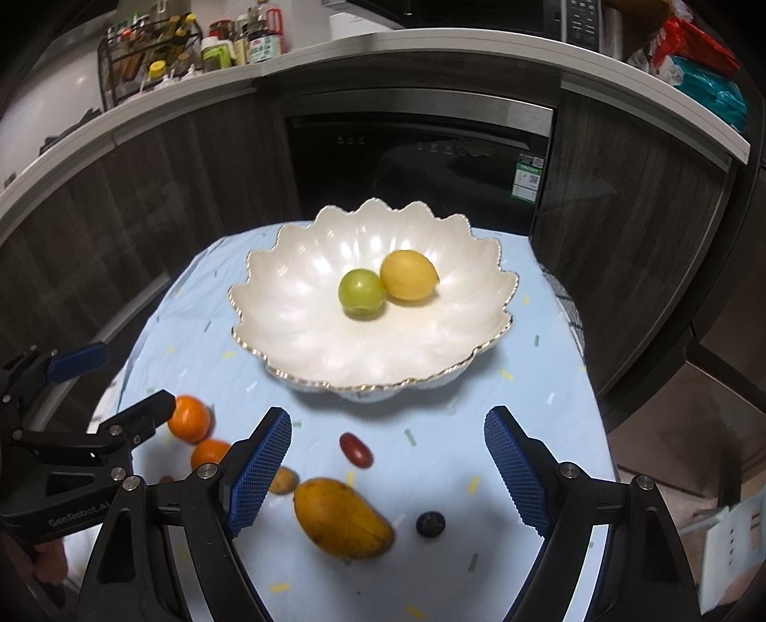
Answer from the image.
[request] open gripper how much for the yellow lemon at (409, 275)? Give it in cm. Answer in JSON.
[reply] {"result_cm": 6.1}
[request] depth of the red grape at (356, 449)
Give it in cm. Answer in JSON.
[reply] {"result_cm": 21.3}
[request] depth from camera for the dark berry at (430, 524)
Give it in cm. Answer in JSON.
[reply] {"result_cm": 17.3}
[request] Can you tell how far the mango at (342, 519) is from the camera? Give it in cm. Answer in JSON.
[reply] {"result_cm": 16.1}
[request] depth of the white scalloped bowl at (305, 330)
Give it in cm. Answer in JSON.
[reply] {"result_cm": 30.3}
